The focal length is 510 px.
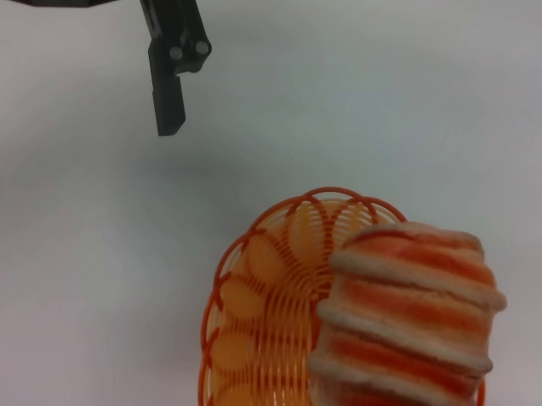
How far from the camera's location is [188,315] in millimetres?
289

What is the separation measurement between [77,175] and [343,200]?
0.537ft

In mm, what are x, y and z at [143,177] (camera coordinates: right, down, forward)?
(-80, -16, 326)

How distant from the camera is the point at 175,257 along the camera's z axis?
0.30 metres

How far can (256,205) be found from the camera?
0.33 m

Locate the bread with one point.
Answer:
(407, 313)

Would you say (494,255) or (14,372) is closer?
(14,372)

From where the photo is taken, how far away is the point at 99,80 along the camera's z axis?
356mm

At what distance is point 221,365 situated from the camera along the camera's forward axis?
255mm

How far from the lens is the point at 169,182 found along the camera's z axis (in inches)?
12.87

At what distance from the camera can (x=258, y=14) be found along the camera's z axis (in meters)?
0.41

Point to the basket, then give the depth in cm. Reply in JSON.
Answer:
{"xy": [253, 322], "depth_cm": 27.7}

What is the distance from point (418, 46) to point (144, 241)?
10.37 inches

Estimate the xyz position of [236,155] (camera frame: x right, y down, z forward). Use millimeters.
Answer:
(-23, -31, 342)

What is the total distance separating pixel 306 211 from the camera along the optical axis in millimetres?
293

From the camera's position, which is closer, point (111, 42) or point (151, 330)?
point (151, 330)

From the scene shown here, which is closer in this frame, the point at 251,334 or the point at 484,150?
the point at 251,334

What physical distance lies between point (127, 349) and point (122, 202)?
0.291ft

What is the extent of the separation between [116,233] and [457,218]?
217 mm
